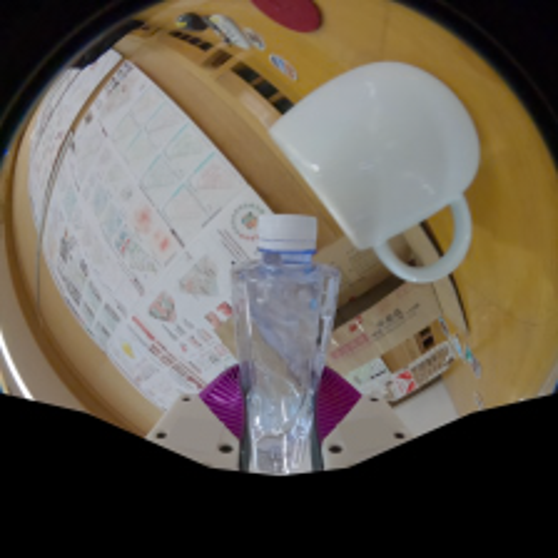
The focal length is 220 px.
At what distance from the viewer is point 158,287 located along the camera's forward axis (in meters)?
0.604

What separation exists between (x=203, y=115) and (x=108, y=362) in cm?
127.8

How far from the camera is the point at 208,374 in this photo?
0.751 metres

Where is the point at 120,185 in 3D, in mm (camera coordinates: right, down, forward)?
(-478, -279, 477)

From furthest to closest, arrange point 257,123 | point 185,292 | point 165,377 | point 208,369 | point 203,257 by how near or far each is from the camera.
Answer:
1. point 165,377
2. point 208,369
3. point 185,292
4. point 203,257
5. point 257,123

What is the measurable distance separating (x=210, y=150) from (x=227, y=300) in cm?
39.3

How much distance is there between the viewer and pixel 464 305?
20.5 centimetres

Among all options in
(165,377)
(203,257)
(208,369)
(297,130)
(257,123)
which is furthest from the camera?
(165,377)

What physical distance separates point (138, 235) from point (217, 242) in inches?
10.74

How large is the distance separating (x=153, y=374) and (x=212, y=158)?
937 mm

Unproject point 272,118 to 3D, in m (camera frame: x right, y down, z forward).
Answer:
(-0.015, -0.361, 0.395)

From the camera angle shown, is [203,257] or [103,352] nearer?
[203,257]

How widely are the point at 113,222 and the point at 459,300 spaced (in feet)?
2.822

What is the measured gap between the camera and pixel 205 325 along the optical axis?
639mm

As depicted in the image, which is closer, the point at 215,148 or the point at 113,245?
the point at 215,148

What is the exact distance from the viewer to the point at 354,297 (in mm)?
380

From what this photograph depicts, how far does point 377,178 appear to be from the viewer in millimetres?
69

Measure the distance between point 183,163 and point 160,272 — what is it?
0.321 meters

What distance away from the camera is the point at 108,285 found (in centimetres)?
64.0

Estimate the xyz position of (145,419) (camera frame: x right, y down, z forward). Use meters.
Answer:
(-0.955, 1.012, 1.064)

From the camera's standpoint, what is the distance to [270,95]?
371mm

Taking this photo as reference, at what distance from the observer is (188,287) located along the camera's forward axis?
58.6cm

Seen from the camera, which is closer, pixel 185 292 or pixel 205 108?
pixel 205 108
